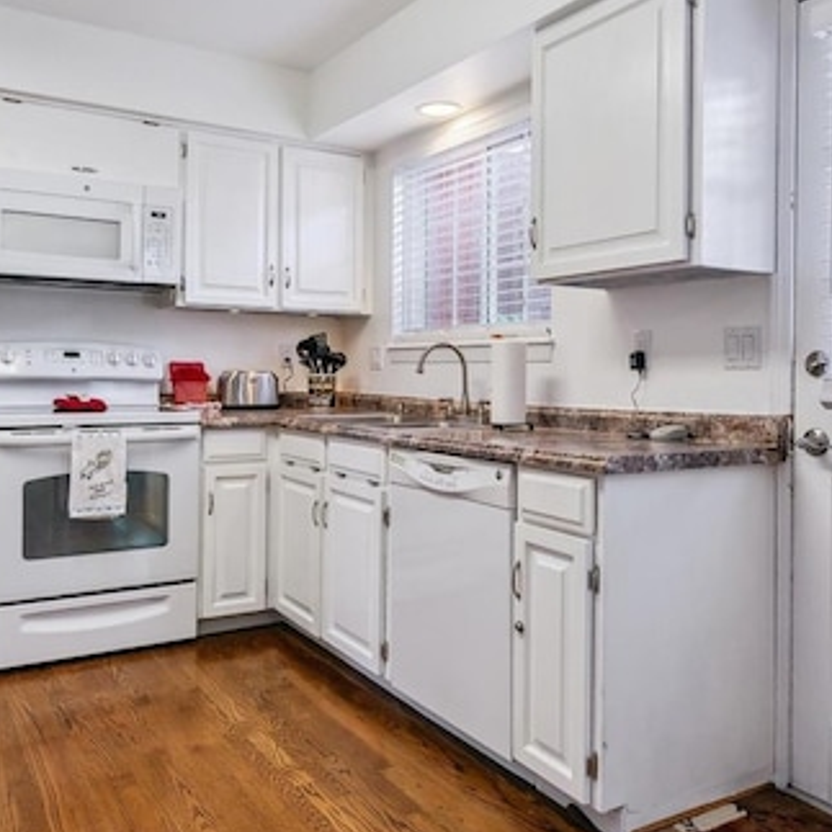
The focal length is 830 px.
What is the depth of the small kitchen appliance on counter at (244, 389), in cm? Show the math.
Opposite edges: (217, 389), (279, 389)
Physical span ≈ 28.7 cm
Span in the image = 279 − 217 = 62 px
Distance from the camera = focal length × physical span ÷ span in the image = 830 × 28.7 ÷ 62 = 384.2 cm
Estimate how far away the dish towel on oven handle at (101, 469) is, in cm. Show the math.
Opposite edges: (97, 430), (96, 520)
Physical span ≈ 32.5 cm
Span in the image = √((97 − 96)² + (520 − 430)²) = 90 px
Distance from the camera = focal length × physical span ÷ span in the image = 830 × 32.5 ÷ 90 = 299.7 cm
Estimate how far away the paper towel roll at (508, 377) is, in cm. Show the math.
Opposite edges: (508, 338), (508, 427)
Physical span ≈ 28.8 cm
Span in the image = 427 − 338 = 89 px
Distance from the camera = focal length × physical span ÷ span in the image = 830 × 28.8 ÷ 89 = 268.6 cm
